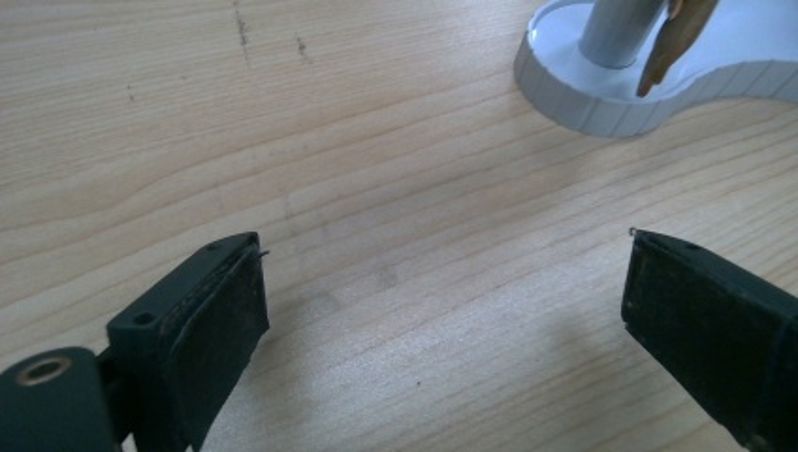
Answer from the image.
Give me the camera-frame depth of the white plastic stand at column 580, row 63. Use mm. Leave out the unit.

137

